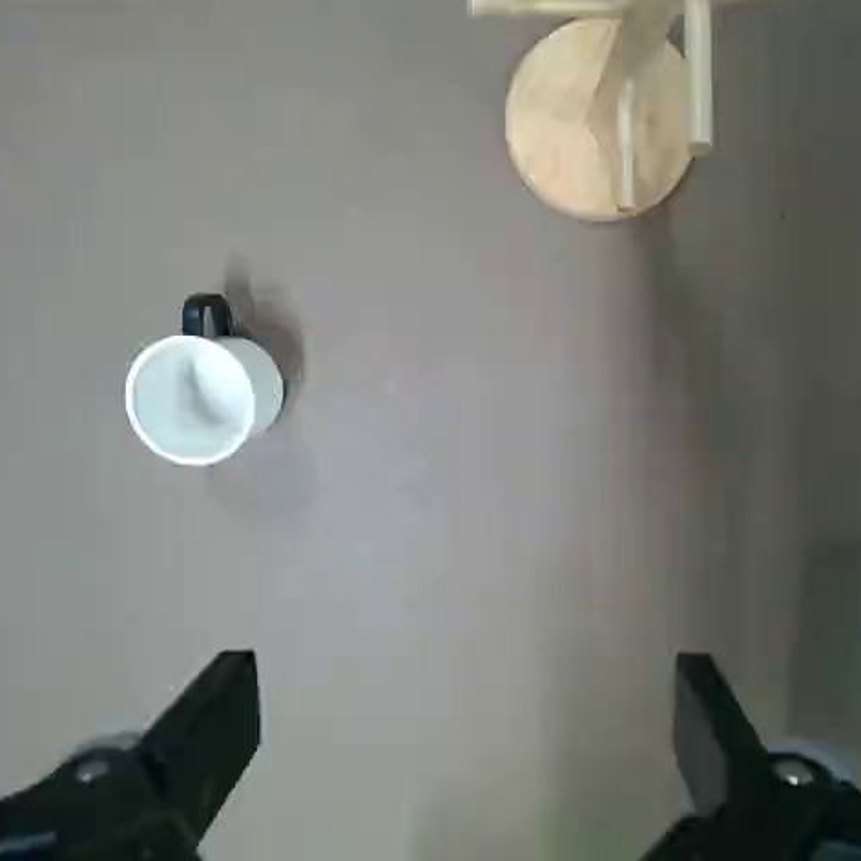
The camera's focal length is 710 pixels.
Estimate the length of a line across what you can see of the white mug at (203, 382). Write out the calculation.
Physical size ~ 11.1 cm
Edge pixels: (137, 435), (253, 343)
Apparent size = sqrt((253 - 137)**2 + (435 - 343)**2) = 148 px
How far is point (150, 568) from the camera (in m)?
0.631
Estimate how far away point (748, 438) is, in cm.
60.4
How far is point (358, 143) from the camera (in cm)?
56.2
